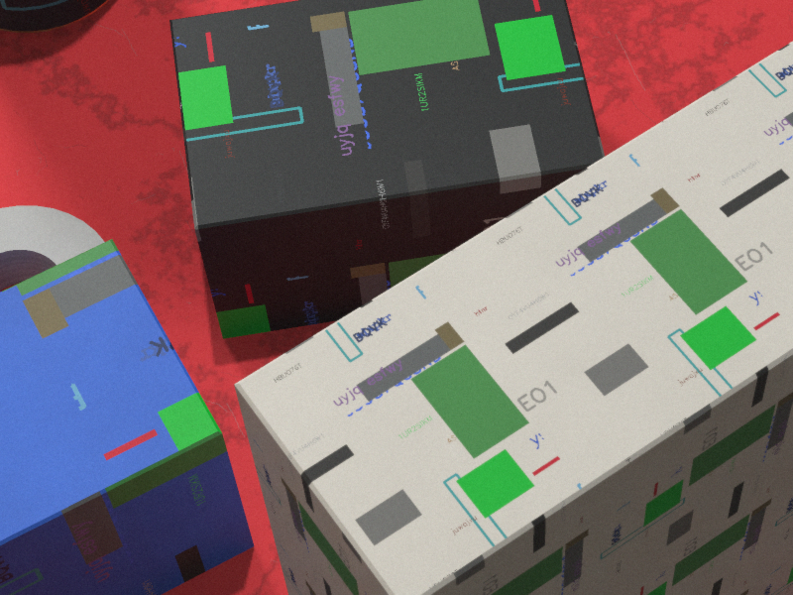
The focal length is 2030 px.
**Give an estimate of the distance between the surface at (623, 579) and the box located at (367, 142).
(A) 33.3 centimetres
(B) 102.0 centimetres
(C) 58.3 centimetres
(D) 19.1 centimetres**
(D)

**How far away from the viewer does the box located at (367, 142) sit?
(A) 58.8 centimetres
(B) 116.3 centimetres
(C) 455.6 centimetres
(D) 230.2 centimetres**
(A)

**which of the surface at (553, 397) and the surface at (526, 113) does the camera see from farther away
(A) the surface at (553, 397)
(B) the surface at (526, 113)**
(B)

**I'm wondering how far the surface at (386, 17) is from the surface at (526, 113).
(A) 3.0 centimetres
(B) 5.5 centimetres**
(B)

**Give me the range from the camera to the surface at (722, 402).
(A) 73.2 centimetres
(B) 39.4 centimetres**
(B)

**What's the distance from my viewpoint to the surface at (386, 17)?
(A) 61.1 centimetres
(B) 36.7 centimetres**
(A)

